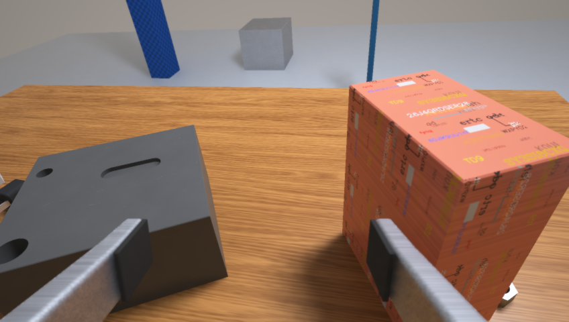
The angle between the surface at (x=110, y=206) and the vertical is 90 degrees.
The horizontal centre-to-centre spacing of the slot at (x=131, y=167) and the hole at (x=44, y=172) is 7.7 centimetres.
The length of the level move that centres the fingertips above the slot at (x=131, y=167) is 17.3 centimetres.
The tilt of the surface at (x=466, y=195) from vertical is 0 degrees.
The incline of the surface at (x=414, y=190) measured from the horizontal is 90 degrees.
